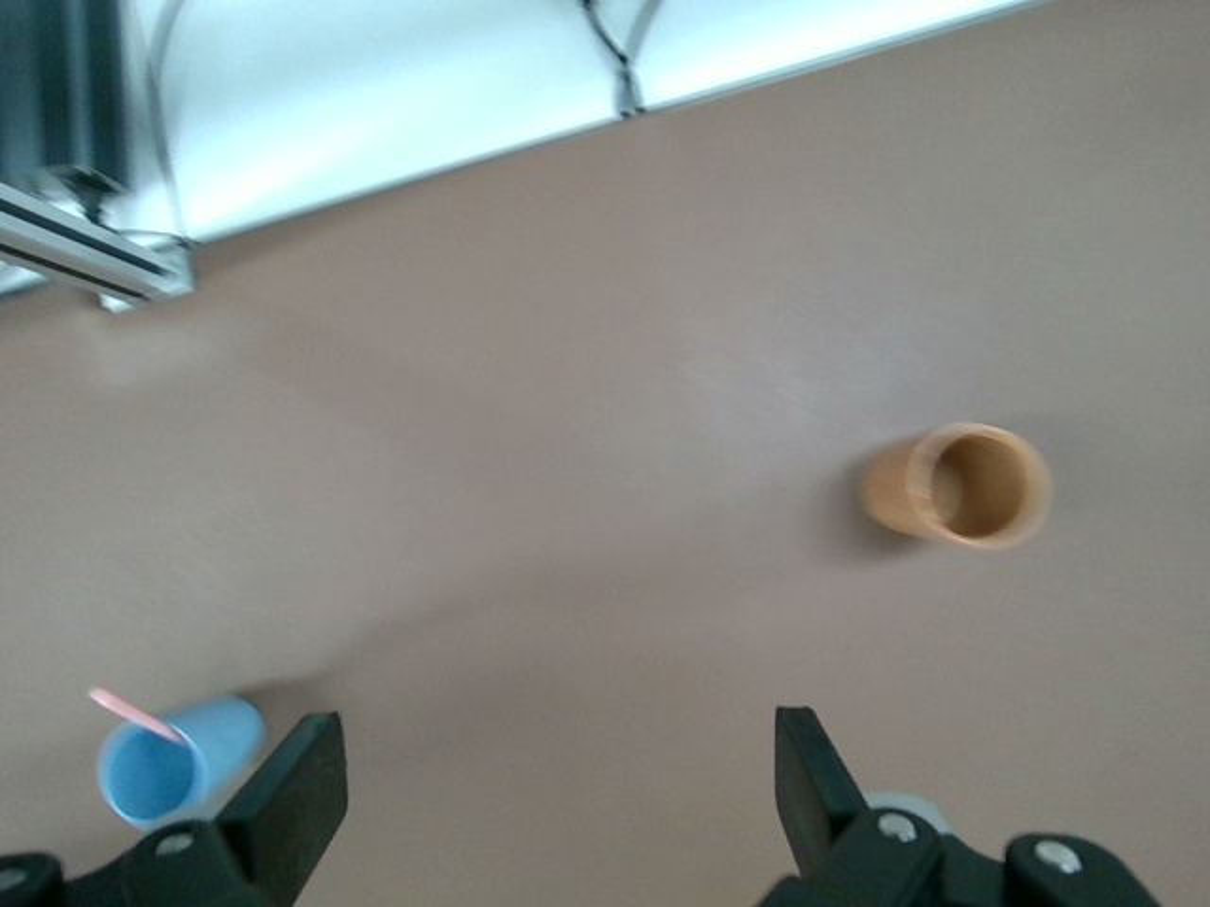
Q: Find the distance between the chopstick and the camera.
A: 53.7 cm
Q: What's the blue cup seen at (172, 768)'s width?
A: 7.0 cm
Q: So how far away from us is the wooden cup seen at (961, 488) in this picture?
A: 57.0 cm
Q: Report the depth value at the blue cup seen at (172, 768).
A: 57.8 cm
